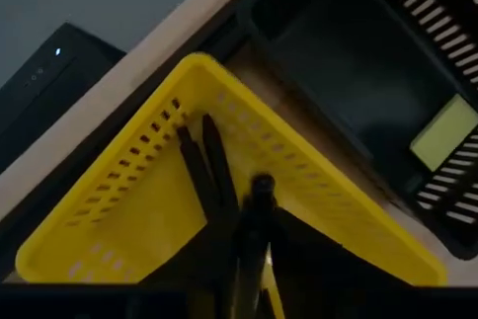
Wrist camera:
Please tell me how long the pale green eraser located at [445, 132] is. 0.046 m.
Quick one: is the pale green eraser located at [445, 132] under 0.01 m wide? No.
Distance from camera: which is greater, the black pen located at [255, 226] or the pale green eraser located at [445, 132]? The pale green eraser.
What's the depth to the black bin located at [375, 57]? 0.189 m.
